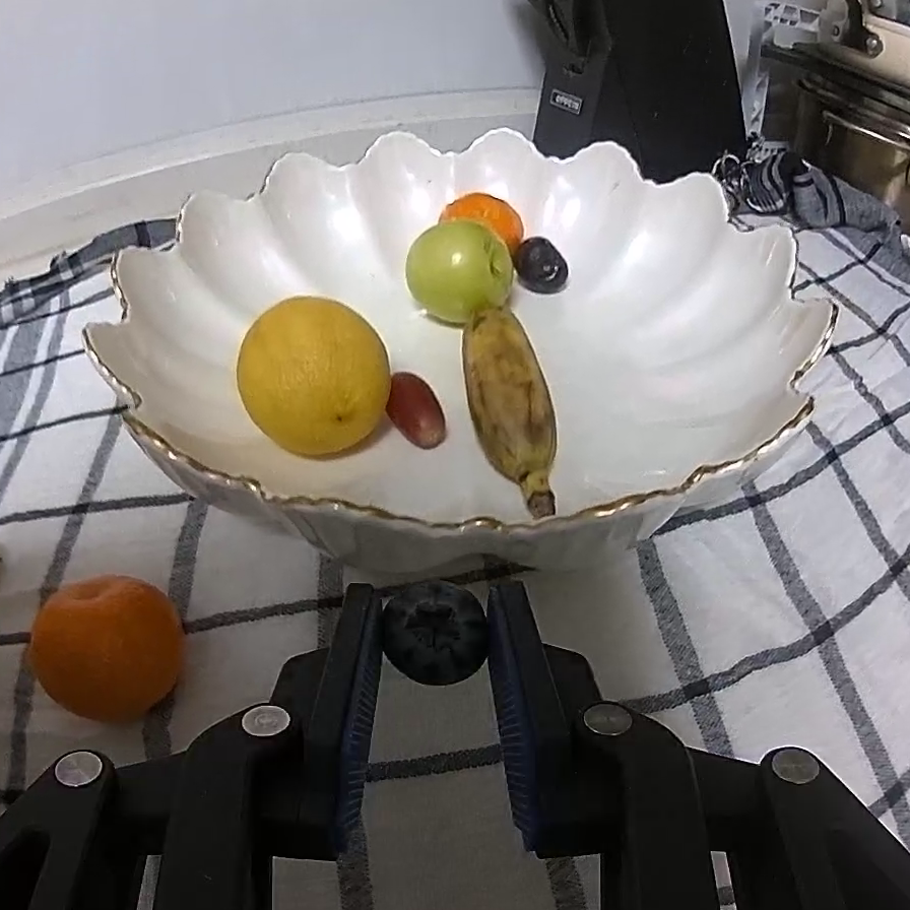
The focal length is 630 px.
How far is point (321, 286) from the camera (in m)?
0.318
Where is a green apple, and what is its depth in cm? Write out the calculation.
Location: (460, 269)
Edges: (410, 294), (506, 247)
Size in the image = √((506 − 410)² + (294 − 247)²) = 107 px
Real size ≈ 4.8 cm
Distance = focal length × real size ÷ size in the image = 630 × 4.8 ÷ 107 = 28.3 cm
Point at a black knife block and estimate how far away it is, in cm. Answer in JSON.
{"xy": [638, 34], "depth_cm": 34.2}
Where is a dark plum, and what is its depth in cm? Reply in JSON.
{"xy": [541, 267], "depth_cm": 30.3}
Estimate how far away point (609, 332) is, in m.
0.289
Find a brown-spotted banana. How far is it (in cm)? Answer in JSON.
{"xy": [511, 399], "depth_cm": 21.5}
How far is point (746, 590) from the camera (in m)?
0.189
